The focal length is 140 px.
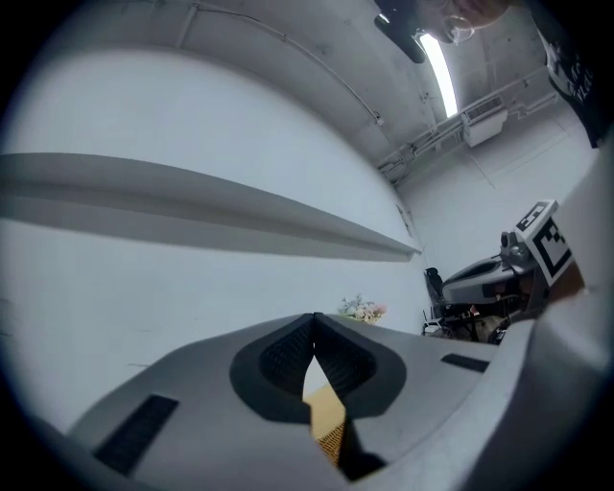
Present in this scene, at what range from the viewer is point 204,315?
33.5 centimetres

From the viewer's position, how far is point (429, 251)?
2213mm

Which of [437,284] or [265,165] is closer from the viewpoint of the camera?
[265,165]

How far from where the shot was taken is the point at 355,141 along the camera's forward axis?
181.5cm

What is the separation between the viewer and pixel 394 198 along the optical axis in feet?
7.219

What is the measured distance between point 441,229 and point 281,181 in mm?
2960

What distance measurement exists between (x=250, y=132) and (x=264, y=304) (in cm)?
69.3

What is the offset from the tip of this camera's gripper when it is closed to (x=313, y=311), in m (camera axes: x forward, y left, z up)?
(0.466, -0.006, -0.230)

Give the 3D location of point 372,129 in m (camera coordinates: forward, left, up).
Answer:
(1.637, -0.888, 1.618)

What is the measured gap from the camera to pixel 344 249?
0.898 metres

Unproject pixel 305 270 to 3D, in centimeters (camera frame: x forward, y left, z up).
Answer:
(63.3, 1.9, -12.0)

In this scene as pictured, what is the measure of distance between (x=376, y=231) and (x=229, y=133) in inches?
38.75

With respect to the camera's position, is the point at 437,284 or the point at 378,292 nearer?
the point at 378,292

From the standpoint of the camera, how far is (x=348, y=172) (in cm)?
108.1

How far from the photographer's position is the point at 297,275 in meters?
0.599

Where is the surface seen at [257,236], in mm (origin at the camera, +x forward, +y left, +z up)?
(545, 204, 30)

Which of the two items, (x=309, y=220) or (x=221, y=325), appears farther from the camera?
(x=309, y=220)

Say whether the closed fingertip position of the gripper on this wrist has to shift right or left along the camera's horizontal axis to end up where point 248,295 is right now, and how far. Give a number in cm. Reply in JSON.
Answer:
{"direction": "left", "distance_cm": 20.9}

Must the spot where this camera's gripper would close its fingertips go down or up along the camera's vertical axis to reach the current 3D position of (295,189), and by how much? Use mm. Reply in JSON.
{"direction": "up", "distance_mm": 268}

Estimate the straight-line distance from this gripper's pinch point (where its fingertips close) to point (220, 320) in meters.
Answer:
0.404

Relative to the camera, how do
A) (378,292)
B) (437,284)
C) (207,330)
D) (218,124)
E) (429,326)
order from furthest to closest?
1. (437,284)
2. (429,326)
3. (378,292)
4. (218,124)
5. (207,330)

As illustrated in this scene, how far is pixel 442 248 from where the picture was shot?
203.8 cm

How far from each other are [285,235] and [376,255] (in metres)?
0.897

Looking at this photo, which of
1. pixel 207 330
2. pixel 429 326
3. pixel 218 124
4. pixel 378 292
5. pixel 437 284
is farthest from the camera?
pixel 437 284

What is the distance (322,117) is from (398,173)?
2000mm

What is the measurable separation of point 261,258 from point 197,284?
234mm

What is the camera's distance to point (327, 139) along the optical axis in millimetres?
1118
